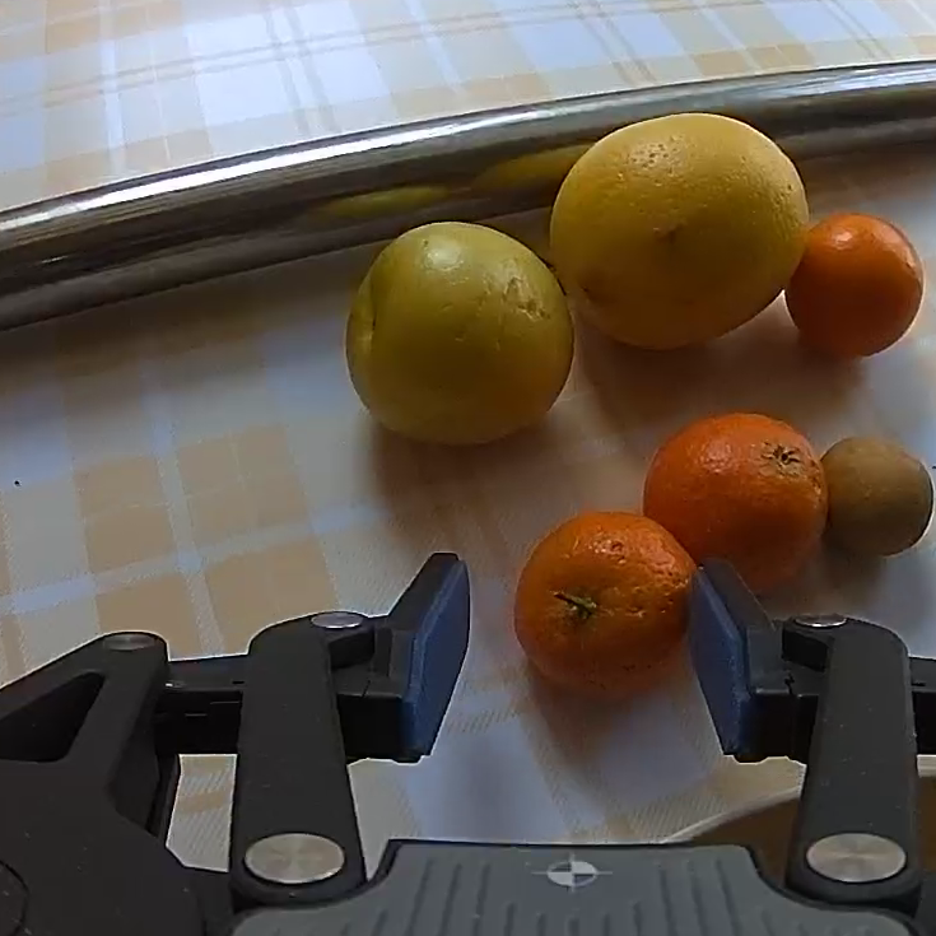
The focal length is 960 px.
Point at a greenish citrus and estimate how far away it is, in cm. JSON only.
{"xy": [457, 331], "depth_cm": 18.0}
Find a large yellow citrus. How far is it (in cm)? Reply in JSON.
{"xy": [678, 228], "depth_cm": 20.1}
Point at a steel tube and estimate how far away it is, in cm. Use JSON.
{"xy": [82, 231], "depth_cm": 19.2}
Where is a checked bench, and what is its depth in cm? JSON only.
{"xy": [82, 511], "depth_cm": 18.1}
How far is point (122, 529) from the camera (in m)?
0.181
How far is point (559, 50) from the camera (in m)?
0.300
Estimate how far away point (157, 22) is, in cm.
28.0
